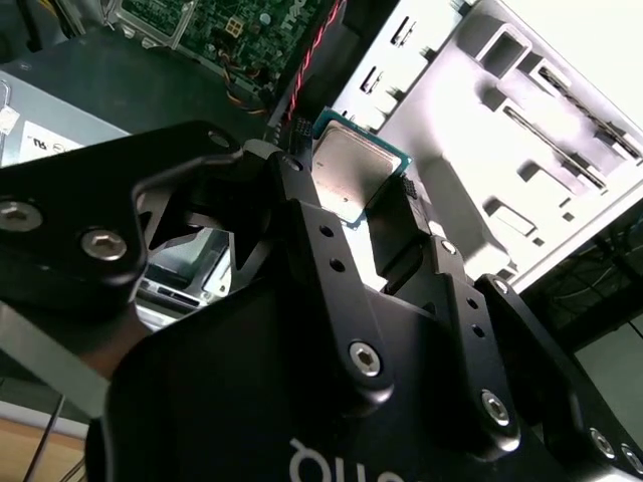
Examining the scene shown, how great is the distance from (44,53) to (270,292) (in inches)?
8.58

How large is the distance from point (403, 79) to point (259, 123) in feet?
0.427

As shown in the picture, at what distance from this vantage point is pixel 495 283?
4.98 inches

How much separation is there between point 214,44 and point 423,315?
28.6cm

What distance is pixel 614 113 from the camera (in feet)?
1.151

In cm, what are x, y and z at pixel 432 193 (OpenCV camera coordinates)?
(10.1, -4.1, 35.7)

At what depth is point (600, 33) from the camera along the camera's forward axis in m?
0.315

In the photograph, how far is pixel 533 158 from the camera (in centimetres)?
37.5

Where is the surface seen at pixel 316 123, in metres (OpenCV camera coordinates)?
(-0.001, -0.041, 0.142)

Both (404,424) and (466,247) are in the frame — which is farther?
(466,247)

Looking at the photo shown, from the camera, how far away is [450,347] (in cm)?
8.6

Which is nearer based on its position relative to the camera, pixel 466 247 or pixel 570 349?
pixel 466 247

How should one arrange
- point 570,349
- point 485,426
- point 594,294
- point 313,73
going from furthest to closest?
point 594,294
point 570,349
point 313,73
point 485,426

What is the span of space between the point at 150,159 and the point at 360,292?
55 mm

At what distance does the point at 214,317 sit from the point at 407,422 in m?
0.039

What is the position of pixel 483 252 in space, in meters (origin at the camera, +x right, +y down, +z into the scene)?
(0.109, 0.009, 0.264)

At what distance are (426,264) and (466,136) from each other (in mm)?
282

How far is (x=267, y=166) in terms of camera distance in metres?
0.113

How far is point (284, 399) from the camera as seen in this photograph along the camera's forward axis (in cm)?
6.4

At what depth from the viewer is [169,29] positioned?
0.293 m

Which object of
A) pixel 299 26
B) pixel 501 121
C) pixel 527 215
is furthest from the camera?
pixel 527 215

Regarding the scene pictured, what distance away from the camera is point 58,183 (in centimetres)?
7.0
